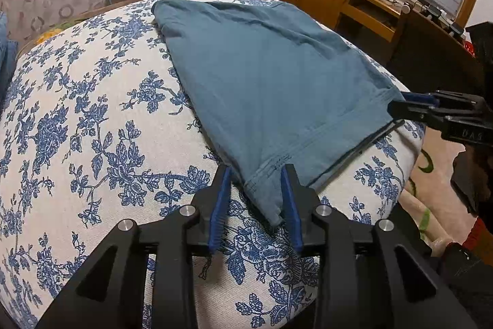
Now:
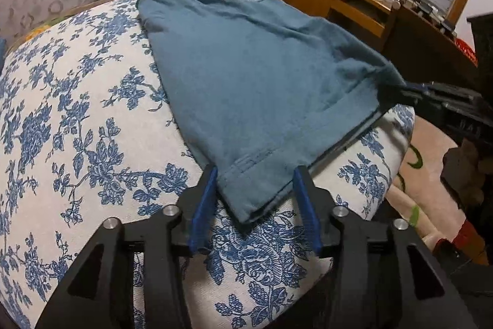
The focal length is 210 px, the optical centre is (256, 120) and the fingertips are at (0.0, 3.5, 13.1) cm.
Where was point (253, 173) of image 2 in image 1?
[275, 177]
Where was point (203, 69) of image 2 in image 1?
[221, 74]
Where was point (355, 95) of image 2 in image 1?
[367, 103]
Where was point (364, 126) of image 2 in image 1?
[379, 133]
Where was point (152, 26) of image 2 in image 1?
[170, 31]
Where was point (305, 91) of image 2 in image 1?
[321, 97]
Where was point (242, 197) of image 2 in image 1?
[272, 201]
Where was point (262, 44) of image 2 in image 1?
[278, 49]
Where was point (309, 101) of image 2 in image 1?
[325, 107]
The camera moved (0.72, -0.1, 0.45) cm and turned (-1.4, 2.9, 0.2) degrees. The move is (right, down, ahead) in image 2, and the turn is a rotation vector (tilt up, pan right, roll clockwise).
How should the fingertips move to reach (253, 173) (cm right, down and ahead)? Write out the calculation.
Match in image 1: (275, 177)
Lens distortion: too large to triangulate
Estimated depth ≈ 12.7 cm
Right of the camera = (x - centre x) · depth / focal length = (253 - 256) · 12.7 / 210 = -0.2 cm
Down from the camera = (y - centre y) · depth / focal length = (173 - 120) · 12.7 / 210 = 3.2 cm
From the fingertips = (right, down, depth) - fingertips = (-0.2, 3.2, 12.7) - (0.0, 3.5, 13.1) = (-0.2, -0.3, -0.4) cm
Between the fingers? yes
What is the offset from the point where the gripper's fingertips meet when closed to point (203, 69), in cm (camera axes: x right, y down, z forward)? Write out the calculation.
Match in image 1: (221, 74)
Lens distortion: small
With the camera's turn undone = (221, 74) rotated by (1.4, -2.9, -0.2) degrees = (210, 68)
Parallax in x = 210 - 203 = 7 px, too small to triangulate
Estimated depth ≈ 18.2 cm
Right of the camera ≈ -4.8 cm
Down from the camera ≈ -4.7 cm
From the fingertips = (right, down, depth) - fingertips = (-4.8, -4.7, 18.2) - (0.0, 3.5, 13.1) = (-4.8, -8.2, 5.1) cm
Between the fingers? no
